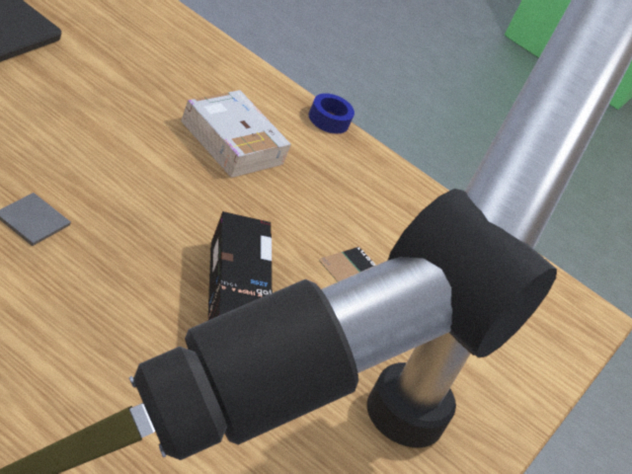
Looking through the camera, the point at (232, 449) is about 95.9 cm away.
Judging by eye, the box seen at (235, 132) is 121.7 cm from the camera.
Judging by eye, the tile seen at (33, 218) is 107.0 cm from the camera.
From the lens, the point at (241, 242) is about 107.9 cm away.
